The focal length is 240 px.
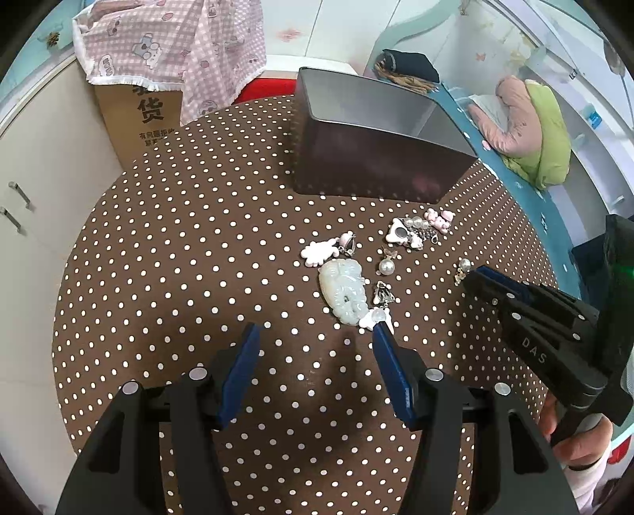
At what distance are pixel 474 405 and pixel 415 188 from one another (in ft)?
0.584

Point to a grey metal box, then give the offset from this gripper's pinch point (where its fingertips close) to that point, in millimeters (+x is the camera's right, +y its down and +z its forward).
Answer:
[377, 159], offset (42, -110, 27)

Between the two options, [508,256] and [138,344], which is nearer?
[138,344]

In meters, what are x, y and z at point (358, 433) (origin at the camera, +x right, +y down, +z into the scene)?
(0.025, 0.102, 0.123)

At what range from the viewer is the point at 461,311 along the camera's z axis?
17.4 cm

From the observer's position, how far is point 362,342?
0.488 feet

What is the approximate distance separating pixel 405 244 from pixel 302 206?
8.5 cm

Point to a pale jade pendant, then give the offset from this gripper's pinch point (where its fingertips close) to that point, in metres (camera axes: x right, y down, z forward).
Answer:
(343, 292), offset (0.016, -0.018, 0.022)

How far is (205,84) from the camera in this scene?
507 millimetres

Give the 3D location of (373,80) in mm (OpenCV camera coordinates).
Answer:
(51, -171, 175)

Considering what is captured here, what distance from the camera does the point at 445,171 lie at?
0.173 m

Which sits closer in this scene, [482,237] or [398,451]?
[398,451]

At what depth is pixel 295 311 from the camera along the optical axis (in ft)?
0.485

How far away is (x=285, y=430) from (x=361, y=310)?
87mm

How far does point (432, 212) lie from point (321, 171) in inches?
4.36

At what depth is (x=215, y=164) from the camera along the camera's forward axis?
7.14 inches

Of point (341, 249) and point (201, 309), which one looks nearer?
point (201, 309)

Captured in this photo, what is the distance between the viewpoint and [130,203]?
0.493 ft

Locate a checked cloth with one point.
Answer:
(170, 51)

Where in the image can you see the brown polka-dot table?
[165,245]

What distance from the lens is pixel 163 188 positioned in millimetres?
162

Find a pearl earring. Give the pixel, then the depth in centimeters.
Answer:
(463, 264), 19.2 centimeters
